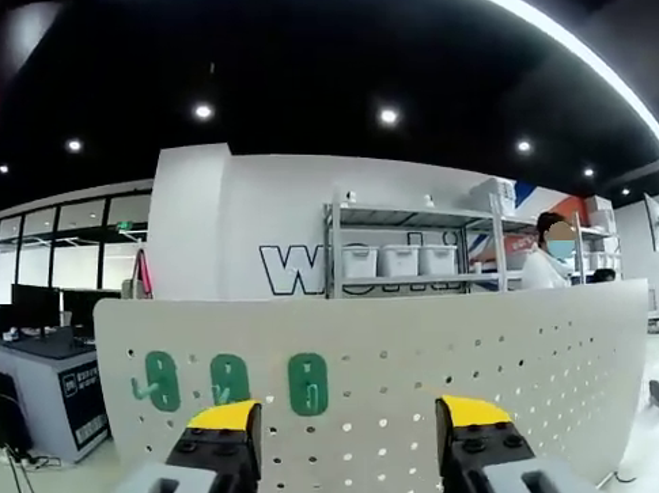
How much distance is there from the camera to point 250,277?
2531 mm

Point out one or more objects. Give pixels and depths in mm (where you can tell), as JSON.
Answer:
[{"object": "white perforated mounting plate", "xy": [472, 357], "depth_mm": 187}, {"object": "person", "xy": [550, 256]}]

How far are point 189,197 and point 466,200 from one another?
2.831m

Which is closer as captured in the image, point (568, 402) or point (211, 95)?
point (568, 402)

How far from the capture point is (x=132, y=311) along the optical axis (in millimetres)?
164

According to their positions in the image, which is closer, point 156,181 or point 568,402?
point 568,402

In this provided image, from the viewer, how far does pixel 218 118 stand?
8.522ft

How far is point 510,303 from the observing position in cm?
19.9

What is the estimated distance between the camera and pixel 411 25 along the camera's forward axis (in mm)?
1684

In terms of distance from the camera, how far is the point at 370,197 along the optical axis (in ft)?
9.310

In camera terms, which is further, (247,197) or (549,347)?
(247,197)

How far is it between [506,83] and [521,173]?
1565 mm

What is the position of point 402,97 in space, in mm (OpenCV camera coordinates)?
(673, -1430, 2400)

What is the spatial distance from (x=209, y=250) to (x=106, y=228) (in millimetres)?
1928

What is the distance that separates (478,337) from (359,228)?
8.479ft

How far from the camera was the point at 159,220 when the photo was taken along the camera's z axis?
88.45 inches

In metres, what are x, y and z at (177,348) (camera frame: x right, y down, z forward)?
(-0.103, 0.066, 0.164)

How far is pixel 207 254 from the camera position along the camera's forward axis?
2252mm
